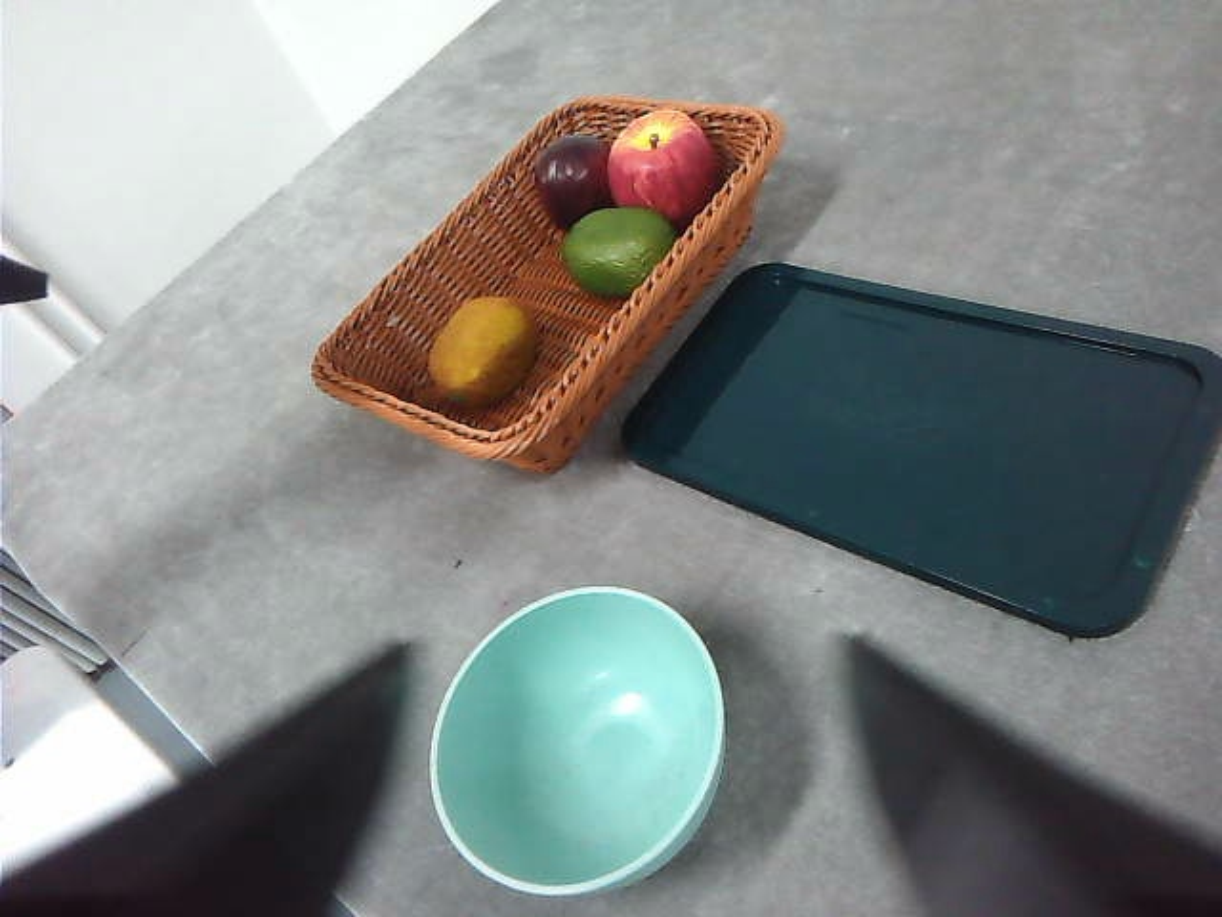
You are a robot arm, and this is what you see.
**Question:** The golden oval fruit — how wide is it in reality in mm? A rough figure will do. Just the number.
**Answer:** 71

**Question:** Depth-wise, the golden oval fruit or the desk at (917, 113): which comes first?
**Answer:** golden oval fruit

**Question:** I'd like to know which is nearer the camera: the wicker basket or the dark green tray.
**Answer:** dark green tray

